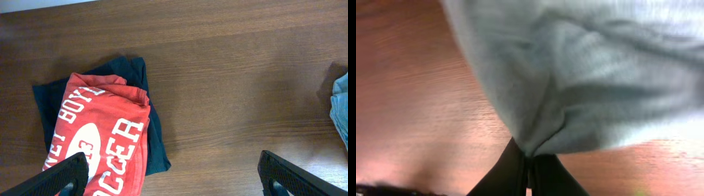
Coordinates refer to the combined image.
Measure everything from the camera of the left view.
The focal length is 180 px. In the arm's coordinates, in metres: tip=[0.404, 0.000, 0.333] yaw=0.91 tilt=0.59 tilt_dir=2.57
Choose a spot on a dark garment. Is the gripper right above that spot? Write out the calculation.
Dark garment: pixel (136, 71)
Where the gripper would land: (182, 130)
Error right in the picture ≈ -0.113 m
Error up in the picture ≈ 0.144 m
Picture right, in the arm's axes = (cos(yaw), sin(yaw)) = (cos(0.91), sin(0.91)) = (0.614, 0.790)
Picture up, in the arm's axes = (-sin(yaw), cos(yaw)) = (-0.790, 0.614)
Move = error right * picture right + error up * picture up = -0.113 * (0.614, 0.790) + 0.144 * (-0.790, 0.614) = (-0.183, -0.001) m
Goal = tip + move = (0.404, 0.000) + (-0.183, -0.001) = (0.221, -0.001) m
Distance to move = sqrt((-0.183)^2 + (-0.001)^2) = 0.183 m
Lined up (within 0.02 m)? 0.183 >= 0.02, so no
